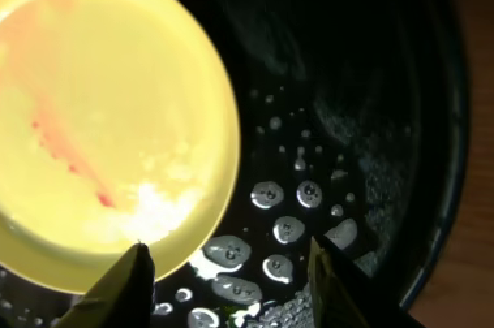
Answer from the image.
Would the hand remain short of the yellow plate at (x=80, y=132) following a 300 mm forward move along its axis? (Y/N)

N

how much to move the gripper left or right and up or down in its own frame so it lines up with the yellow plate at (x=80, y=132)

It's 8.0 cm to the left and 3.5 cm down.

